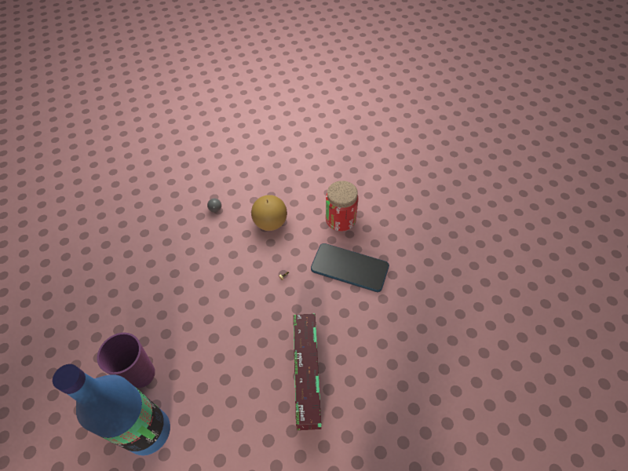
[INFO] the phone @ 350,267 camera depth: 94.1 cm
[INFO] depth at the cup @ 123,356: 80.1 cm
[INFO] the jar @ 341,206 camera depth: 92.6 cm
[INFO] camera range to the bottle @ 115,410: 59.7 cm
